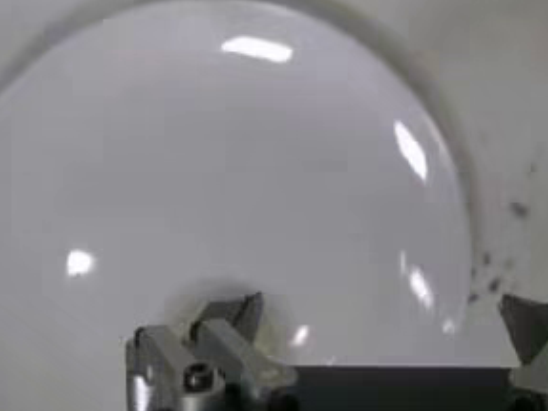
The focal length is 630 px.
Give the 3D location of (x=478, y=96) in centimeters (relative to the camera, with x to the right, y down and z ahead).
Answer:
(14.1, -7.5, 41.4)

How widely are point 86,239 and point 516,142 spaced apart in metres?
0.29

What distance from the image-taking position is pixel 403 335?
0.42 m

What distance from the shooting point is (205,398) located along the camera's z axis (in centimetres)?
14.6

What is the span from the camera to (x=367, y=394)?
0.15 m

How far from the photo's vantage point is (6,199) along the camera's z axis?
0.38m

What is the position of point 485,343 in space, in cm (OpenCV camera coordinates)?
(14.9, 9.6, 43.0)

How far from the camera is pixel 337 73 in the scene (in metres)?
0.39

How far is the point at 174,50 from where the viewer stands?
383 millimetres

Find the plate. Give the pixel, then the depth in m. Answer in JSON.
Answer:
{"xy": [207, 216], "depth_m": 0.402}

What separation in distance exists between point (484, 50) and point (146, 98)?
0.23m

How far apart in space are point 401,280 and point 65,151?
0.23 metres

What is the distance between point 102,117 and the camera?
38.6 cm

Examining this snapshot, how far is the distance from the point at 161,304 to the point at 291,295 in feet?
0.27

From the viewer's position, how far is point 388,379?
0.522 ft
